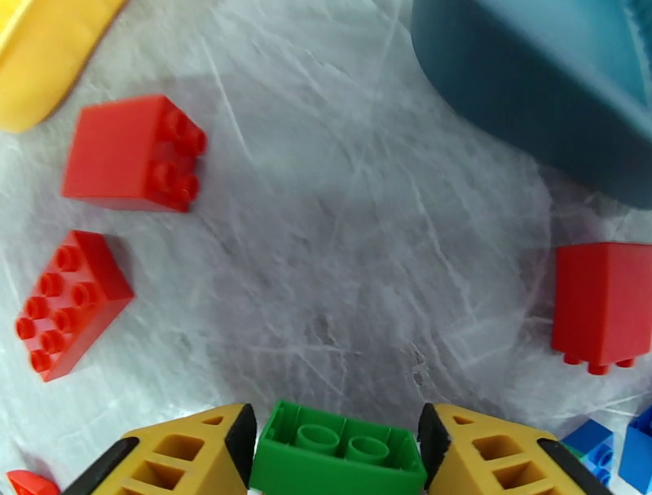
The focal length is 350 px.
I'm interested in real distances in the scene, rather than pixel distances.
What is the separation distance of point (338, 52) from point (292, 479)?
0.138m

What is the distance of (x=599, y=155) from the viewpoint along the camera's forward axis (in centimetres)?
7.1

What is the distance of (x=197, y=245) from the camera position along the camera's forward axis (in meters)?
0.112

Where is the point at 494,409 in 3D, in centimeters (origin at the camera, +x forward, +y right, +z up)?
(10.6, 5.9, -5.9)

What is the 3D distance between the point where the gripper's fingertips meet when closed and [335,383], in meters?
0.020

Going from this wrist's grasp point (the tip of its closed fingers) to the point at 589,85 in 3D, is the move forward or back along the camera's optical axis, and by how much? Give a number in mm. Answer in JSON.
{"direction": "back", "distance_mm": 44}

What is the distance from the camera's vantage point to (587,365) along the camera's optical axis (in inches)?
4.13

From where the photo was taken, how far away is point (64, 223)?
11.5 centimetres

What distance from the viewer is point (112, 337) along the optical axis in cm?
11.2

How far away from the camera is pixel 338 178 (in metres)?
0.112

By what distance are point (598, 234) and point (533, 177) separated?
40mm

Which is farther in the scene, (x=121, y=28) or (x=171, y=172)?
(x=121, y=28)

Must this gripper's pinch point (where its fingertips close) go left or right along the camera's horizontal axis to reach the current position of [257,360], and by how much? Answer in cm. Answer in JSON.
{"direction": "left", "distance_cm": 2.8}

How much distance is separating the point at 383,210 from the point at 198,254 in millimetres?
64

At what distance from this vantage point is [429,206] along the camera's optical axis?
11.0 centimetres

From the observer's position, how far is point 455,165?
110 millimetres

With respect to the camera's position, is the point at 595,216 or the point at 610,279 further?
the point at 595,216

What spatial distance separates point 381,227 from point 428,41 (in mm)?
62

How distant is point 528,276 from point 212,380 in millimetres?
118

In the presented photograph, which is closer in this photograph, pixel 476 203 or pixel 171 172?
pixel 171 172

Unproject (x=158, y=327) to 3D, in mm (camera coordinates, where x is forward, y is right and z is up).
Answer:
(112, -64, -29)

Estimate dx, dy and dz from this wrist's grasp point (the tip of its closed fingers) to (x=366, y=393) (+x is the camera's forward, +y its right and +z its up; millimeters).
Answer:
(19, 8, 1)

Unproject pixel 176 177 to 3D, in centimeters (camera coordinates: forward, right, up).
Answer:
(9.4, -4.7, 2.2)

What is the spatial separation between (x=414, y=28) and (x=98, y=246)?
5.50 inches

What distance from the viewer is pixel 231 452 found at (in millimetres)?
65
